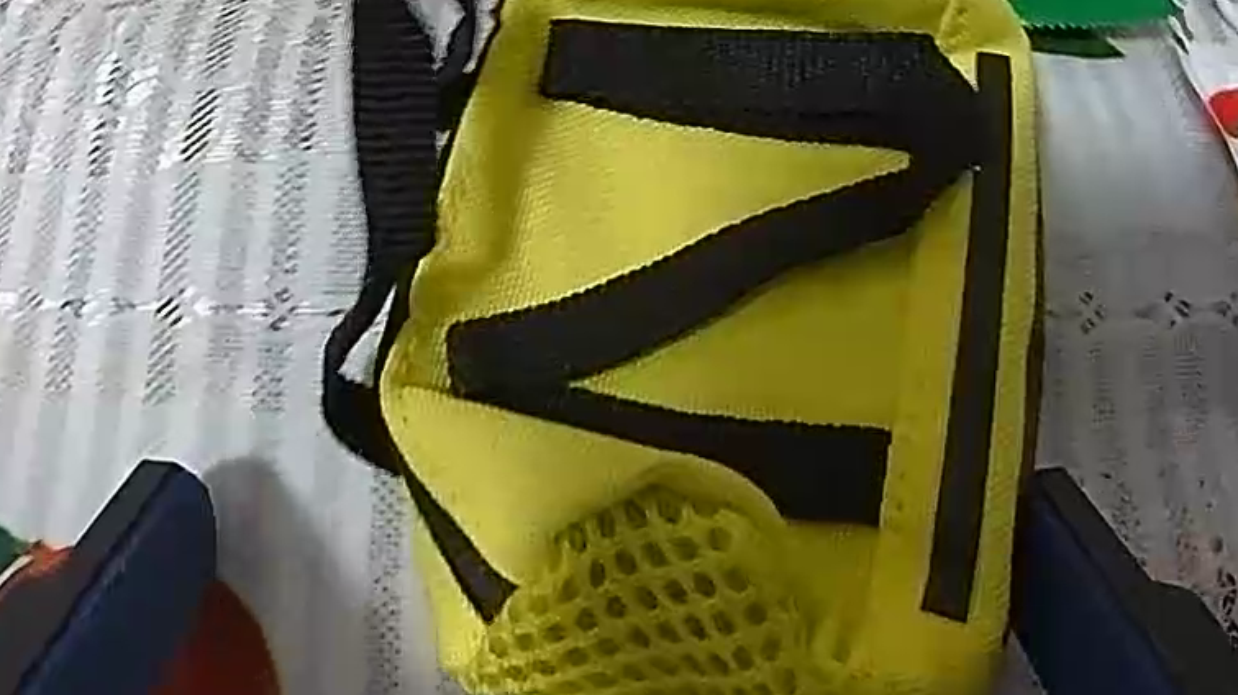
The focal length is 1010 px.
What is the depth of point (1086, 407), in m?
0.124
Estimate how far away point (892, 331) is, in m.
0.109
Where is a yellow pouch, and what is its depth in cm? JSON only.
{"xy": [705, 394], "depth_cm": 10.7}
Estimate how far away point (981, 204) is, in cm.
11.5
